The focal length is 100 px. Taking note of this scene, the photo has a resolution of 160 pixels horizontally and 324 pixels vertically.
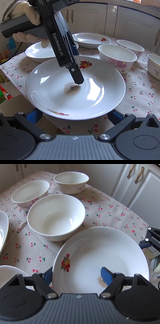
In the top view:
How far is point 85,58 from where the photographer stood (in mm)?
230

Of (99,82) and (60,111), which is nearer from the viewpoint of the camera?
(60,111)

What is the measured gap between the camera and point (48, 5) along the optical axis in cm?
11.8

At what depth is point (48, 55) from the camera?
32.5cm

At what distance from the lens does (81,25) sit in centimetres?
86.1

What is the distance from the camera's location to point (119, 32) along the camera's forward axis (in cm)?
71.1

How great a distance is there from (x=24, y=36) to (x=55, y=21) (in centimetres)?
9.0

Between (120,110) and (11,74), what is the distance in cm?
29.0

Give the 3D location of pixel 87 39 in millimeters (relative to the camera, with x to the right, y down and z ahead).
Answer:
(38, -203, 482)

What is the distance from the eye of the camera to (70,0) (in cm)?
14.5

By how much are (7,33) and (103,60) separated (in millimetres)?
228

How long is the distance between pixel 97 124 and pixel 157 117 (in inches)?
5.27

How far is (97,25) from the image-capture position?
0.785 m

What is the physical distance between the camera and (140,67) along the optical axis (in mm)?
305

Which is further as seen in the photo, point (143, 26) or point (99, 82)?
point (143, 26)

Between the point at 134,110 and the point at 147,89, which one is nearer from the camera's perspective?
the point at 134,110

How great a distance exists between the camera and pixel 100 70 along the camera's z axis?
0.692 feet

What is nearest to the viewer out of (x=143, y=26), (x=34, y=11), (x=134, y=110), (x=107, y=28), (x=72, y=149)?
(x=72, y=149)

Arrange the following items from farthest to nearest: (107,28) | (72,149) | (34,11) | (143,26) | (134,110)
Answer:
(107,28)
(143,26)
(134,110)
(34,11)
(72,149)

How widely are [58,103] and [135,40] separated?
777mm

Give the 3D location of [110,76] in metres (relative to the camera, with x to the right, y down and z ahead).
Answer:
(0.058, -0.007, 0.191)

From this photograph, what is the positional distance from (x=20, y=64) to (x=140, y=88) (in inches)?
14.05

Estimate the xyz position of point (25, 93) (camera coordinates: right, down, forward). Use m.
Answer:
(-0.116, 0.028, 0.194)
